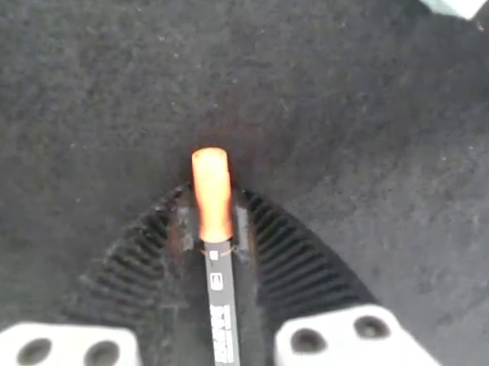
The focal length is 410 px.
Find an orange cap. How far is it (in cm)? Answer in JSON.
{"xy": [212, 186], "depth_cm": 11.3}
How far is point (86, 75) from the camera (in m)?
0.10
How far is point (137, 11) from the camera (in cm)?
10.0
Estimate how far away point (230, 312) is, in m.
0.13
